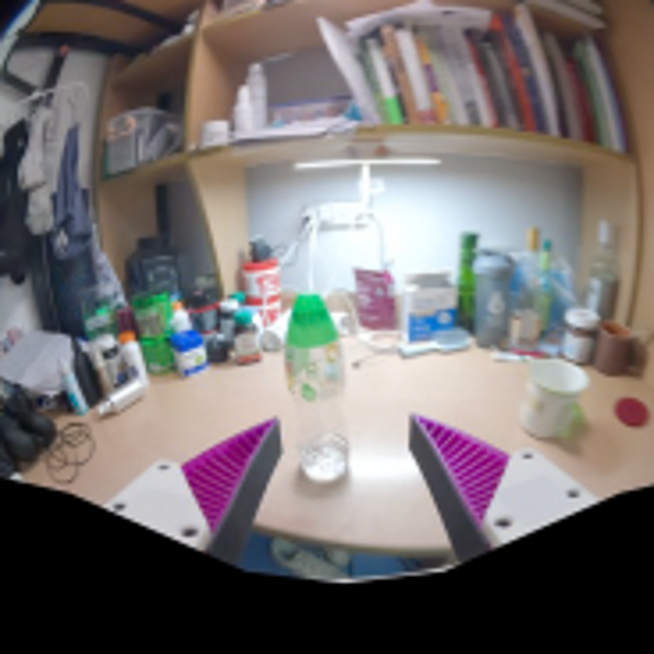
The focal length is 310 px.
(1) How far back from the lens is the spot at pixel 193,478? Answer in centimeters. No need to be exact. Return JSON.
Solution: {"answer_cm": 10}
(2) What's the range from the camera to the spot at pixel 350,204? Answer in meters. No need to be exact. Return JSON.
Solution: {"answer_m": 0.83}
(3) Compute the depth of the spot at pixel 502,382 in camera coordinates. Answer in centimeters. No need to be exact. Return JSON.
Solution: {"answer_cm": 51}
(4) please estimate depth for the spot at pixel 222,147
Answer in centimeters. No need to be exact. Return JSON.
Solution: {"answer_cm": 53}
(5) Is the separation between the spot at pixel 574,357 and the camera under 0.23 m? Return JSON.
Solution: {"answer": false}
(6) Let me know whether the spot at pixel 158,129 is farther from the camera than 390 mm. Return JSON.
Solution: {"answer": true}
